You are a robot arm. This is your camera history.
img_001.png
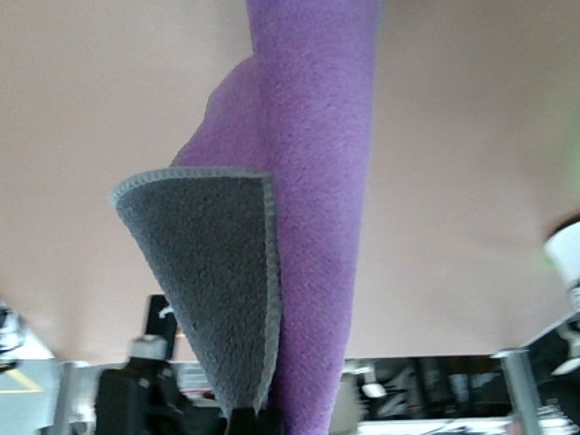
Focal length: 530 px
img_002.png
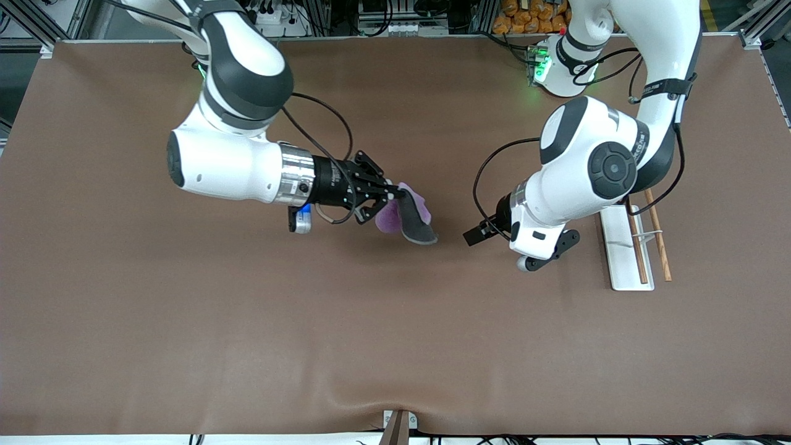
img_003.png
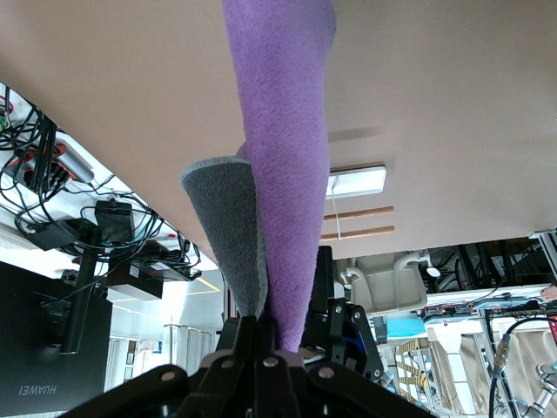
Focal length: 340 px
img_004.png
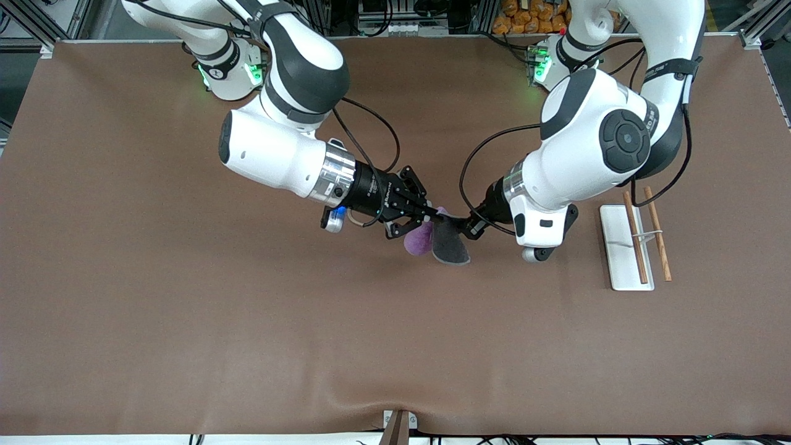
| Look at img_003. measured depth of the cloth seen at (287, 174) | 15.6 cm |
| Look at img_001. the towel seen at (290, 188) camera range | 16.5 cm |
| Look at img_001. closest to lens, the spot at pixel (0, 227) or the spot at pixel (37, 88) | The spot at pixel (37, 88) |
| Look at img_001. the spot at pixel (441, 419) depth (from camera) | 210.0 cm |
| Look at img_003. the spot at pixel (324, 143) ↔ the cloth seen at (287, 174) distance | 2.6 cm |
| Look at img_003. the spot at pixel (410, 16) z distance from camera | 42.3 cm |
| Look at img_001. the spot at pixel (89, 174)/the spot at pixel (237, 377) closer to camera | The spot at pixel (237, 377) |
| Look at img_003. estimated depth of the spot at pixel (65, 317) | 95.6 cm |
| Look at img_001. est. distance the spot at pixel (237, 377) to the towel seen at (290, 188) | 6.2 cm |
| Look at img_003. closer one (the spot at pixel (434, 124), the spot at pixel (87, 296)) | The spot at pixel (434, 124) |
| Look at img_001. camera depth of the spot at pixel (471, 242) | 83.2 cm |
